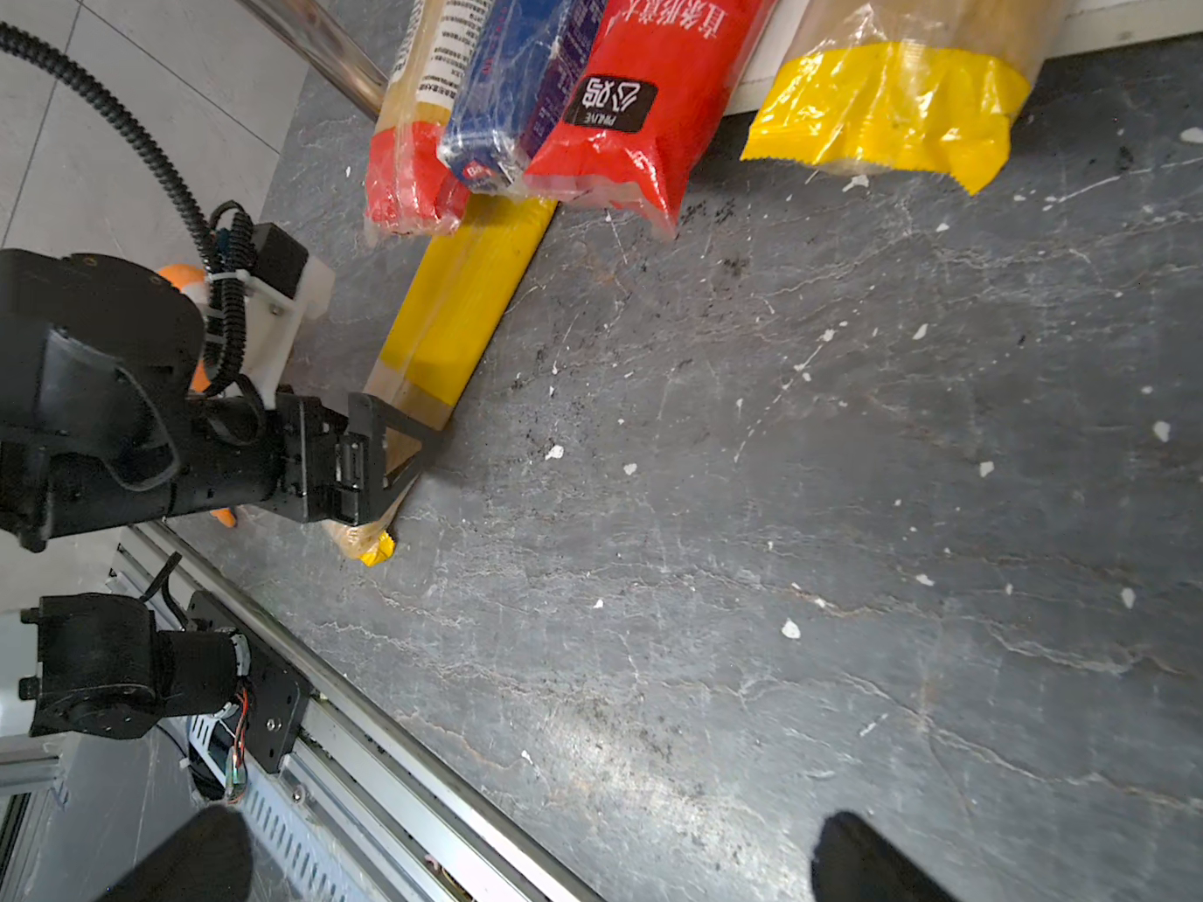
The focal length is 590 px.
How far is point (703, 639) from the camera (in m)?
0.286
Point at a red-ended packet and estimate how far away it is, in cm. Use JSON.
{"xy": [622, 152], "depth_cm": 23.9}
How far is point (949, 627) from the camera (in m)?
0.232
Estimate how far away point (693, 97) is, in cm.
23.4
